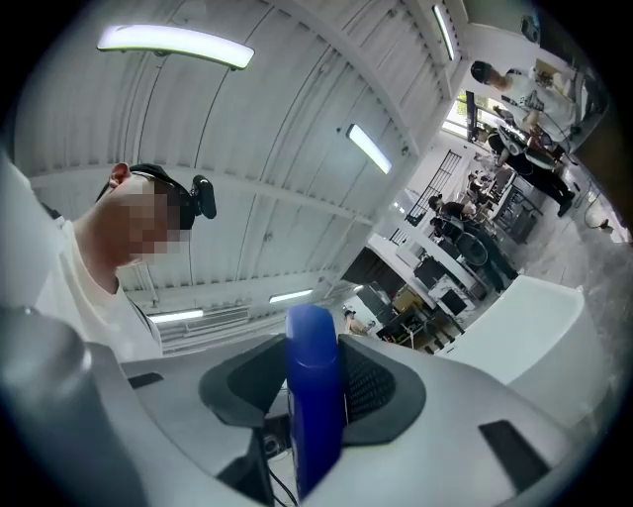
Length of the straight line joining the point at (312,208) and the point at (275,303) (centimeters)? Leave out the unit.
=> 251.6
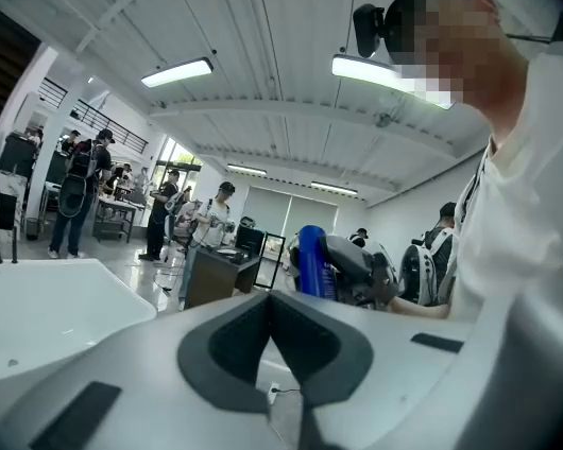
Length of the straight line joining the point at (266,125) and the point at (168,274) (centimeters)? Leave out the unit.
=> 300.3
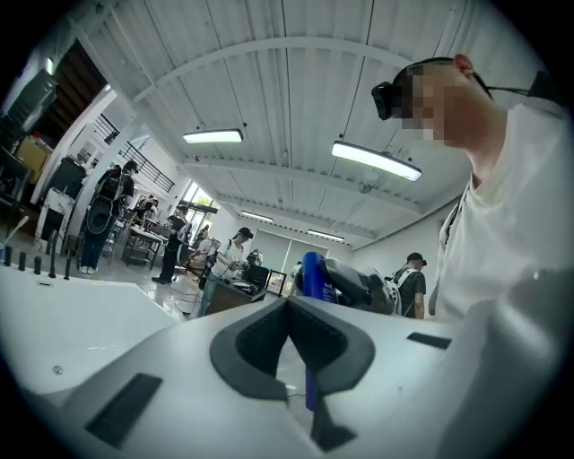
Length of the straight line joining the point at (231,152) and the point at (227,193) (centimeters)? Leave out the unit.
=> 215.2
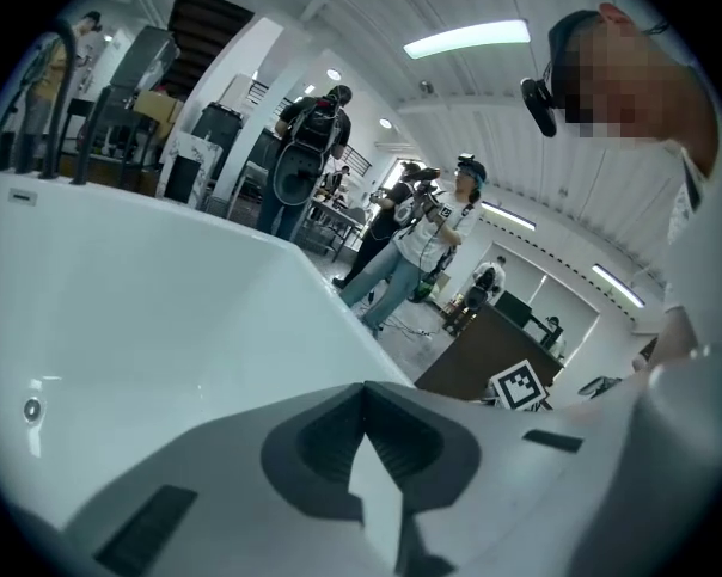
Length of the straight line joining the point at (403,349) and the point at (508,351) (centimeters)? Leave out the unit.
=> 104.7
